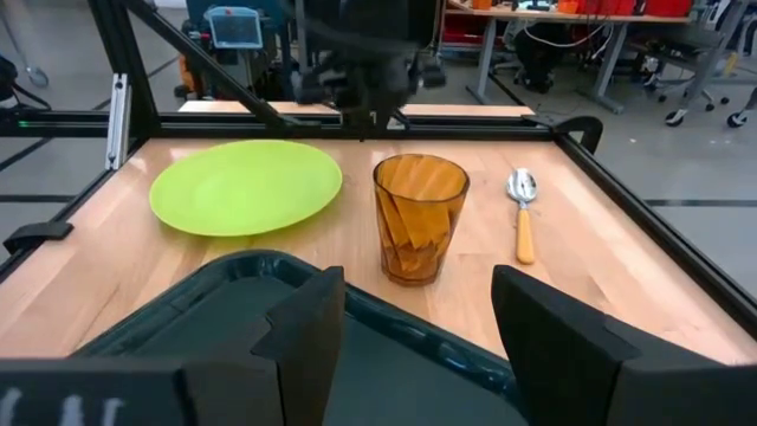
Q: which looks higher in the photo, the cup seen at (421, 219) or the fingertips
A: In the photo, the cup seen at (421, 219) appears higher than the fingertips.
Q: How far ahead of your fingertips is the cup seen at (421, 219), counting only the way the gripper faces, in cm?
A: 20.6 cm from the fingertips.
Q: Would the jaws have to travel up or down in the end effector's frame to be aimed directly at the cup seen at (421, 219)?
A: Move the gripper down.
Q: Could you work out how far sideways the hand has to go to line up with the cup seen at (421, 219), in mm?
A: Maybe 24 mm to the right.
